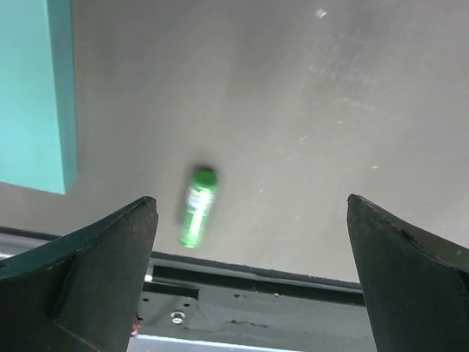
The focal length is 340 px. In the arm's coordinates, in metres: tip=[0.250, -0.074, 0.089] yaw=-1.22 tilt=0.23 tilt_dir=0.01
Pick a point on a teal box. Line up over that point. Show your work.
Teal box: at (20, 90)
Going straight down, the gripper lands at: (242, 114)
Offset right in the picture: about -0.112 m
Offset up in the picture: about 0.032 m
Picture right, in the arm's axes = (cos(yaw), sin(yaw)) = (cos(-1.22), sin(-1.22)) = (0.344, -0.939)
Picture up, in the arm's axes = (-sin(yaw), cos(yaw)) = (0.939, 0.344)
Move = offset right * picture right + offset up * picture up = -0.112 * (0.344, -0.939) + 0.032 * (0.939, 0.344) = (-0.008, 0.116) m
New position = tip + move = (0.250, -0.074) + (-0.008, 0.116) = (0.242, 0.042) m
Distance to move = sqrt((-0.008)^2 + 0.116^2) = 0.116 m
Lined up before the move (within 0.02 m)? 0.116 >= 0.02, so no
